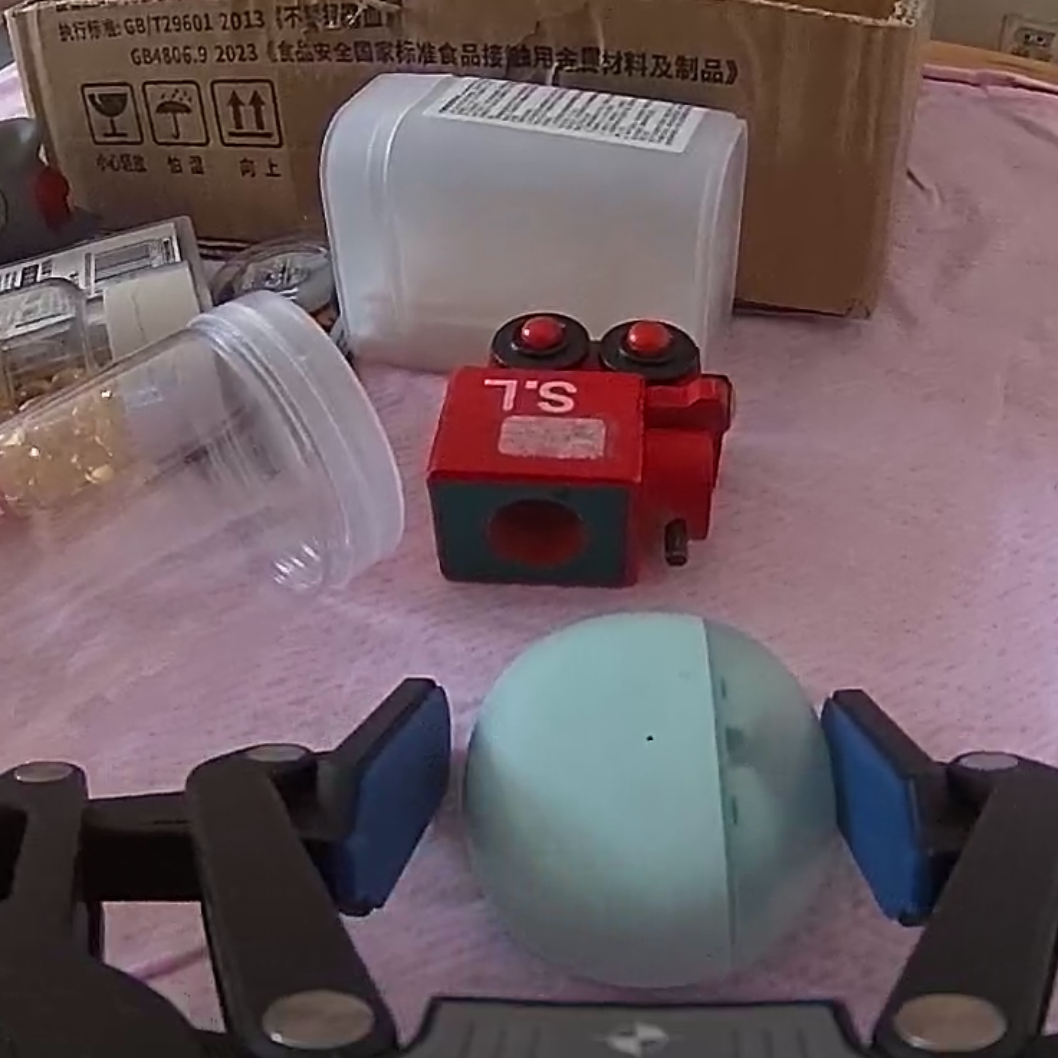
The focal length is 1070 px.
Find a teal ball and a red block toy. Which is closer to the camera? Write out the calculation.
Teal ball: pixel (653, 835), depth ~ 11.1 cm
Red block toy: pixel (572, 459), depth ~ 17.9 cm
Depths: 11.1 < 17.9
Closer: teal ball
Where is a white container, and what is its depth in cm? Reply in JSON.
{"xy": [476, 206], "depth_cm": 20.9}
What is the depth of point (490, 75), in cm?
23.5
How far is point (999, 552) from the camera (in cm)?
20.1
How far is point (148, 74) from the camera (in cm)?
25.7
